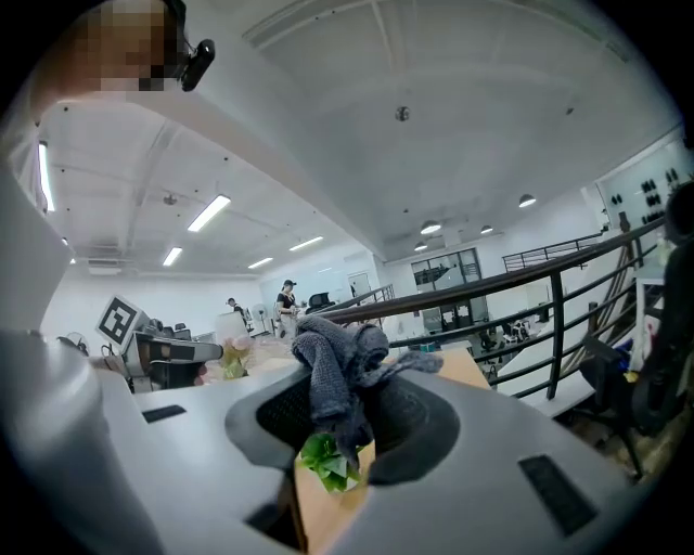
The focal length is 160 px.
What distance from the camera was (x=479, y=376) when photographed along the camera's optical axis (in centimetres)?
39.3

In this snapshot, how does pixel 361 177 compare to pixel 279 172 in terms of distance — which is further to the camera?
pixel 361 177

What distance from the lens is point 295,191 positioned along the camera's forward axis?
140.0cm

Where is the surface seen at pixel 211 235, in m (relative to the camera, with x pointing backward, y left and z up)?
(-3.803, 3.835, 1.288)

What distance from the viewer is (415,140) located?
2.28 meters

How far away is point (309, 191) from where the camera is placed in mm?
1465

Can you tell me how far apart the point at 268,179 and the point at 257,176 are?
0.23 m

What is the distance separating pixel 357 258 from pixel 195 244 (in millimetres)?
5175

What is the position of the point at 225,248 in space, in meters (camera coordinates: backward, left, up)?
(-4.770, 4.140, 1.096)

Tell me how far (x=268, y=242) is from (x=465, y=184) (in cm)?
647.8

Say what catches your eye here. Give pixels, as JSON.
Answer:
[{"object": "blue-grey cloth", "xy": [336, 364]}]

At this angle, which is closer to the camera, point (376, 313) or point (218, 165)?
point (376, 313)

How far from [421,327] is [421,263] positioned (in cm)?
290.0

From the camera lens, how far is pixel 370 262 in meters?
5.31

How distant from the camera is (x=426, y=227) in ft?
11.65

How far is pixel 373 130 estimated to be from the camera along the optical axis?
204.7cm

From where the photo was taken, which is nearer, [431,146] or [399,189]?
[431,146]

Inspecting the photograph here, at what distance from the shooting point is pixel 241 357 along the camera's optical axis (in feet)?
1.51
